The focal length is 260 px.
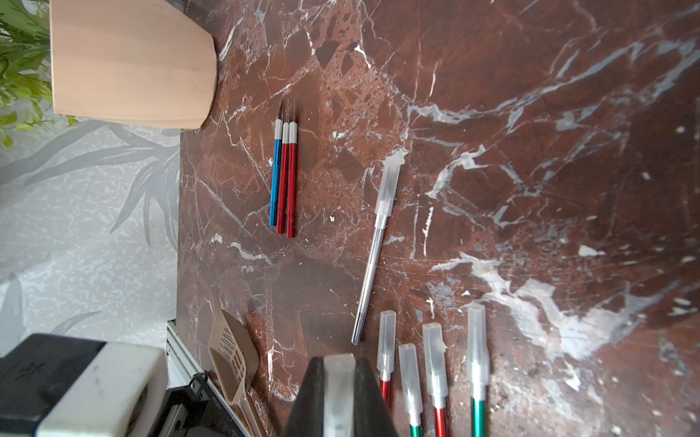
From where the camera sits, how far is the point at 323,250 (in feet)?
0.81

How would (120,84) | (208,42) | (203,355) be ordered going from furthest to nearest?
(203,355), (208,42), (120,84)

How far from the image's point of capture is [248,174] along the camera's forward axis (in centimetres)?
34.6

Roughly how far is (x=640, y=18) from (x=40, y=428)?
25.8cm

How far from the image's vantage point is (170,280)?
60.7cm

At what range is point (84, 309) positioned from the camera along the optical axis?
0.50 m

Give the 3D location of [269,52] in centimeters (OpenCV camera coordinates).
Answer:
(-10.0, -19.0, 31.2)

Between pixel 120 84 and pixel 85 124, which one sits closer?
pixel 120 84

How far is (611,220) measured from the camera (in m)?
0.12

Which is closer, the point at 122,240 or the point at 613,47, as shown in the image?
the point at 613,47

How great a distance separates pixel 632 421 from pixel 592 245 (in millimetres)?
73

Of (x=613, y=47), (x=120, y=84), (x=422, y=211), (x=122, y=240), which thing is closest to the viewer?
(x=613, y=47)

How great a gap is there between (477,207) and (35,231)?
0.72 meters

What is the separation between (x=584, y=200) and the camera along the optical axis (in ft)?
0.43

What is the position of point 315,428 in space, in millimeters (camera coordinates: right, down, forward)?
(-9, 48, 63)

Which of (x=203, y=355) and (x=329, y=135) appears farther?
(x=203, y=355)

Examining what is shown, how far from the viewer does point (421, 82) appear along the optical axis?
0.18 metres

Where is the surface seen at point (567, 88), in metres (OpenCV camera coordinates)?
(0.107, -0.060, 0.135)

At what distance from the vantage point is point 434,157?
0.18 m

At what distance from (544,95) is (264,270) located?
0.984 ft

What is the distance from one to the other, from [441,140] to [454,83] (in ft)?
0.11

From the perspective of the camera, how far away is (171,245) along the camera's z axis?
603 millimetres

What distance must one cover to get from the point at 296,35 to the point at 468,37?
0.19m
